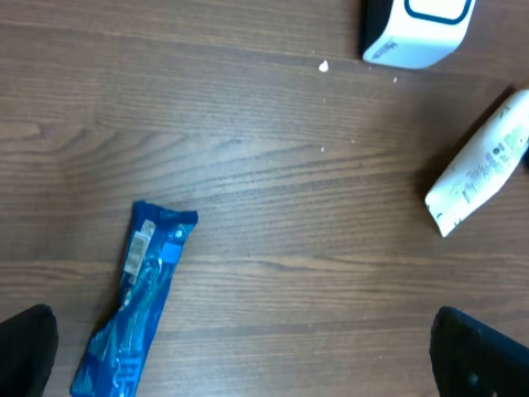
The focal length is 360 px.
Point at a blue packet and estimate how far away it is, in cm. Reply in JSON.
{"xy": [107, 378], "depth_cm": 30.9}
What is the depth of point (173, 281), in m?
0.35
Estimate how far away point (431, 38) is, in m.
0.35
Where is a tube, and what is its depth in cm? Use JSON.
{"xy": [476, 174], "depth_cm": 39.1}
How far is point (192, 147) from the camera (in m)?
0.35
